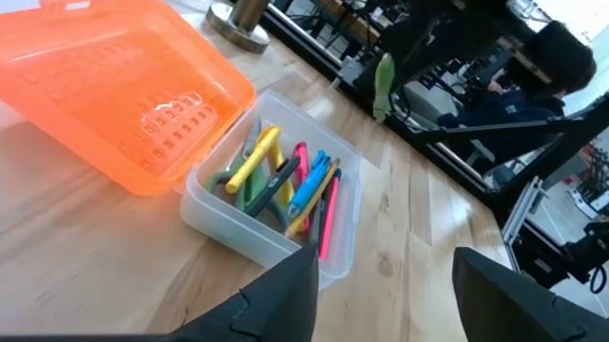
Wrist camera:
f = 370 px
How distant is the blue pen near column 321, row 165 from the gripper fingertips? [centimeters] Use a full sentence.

The separation between the fingertips and the blue pen near column 321, row 165 measures 29 centimeters.

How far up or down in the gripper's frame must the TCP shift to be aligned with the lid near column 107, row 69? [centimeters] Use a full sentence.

The gripper's vertical error to the lid near column 107, row 69, expressed in its own frame, is 6 centimeters up.

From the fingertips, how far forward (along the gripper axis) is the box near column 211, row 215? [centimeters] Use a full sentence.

The forward offset of the box near column 211, row 215 from the gripper's fingertips along the gripper's pointing direction is 13 centimeters.

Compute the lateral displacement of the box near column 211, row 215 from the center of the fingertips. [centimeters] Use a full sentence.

To line the gripper up with the box near column 211, row 215, it needs to move 11 centimeters left.

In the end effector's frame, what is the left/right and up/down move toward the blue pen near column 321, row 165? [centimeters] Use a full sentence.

To center the blue pen near column 321, row 165 on the tool axis, the gripper moves 5 centimeters left and 4 centimeters down.

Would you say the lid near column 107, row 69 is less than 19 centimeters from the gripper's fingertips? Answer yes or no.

no

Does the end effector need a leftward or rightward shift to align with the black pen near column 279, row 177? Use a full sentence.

To reach the black pen near column 279, row 177, the hand has to go left.

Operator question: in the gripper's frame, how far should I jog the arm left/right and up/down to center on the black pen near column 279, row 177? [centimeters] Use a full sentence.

In the tool frame, pointing the fingers straight at the black pen near column 279, row 177 calls for a shift of 8 centimeters left and 4 centimeters down.

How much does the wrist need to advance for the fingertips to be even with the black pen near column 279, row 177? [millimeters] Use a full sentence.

Depth-wise, along the approach, the black pen near column 279, row 177 lies in front of the fingers by 221 millimeters.

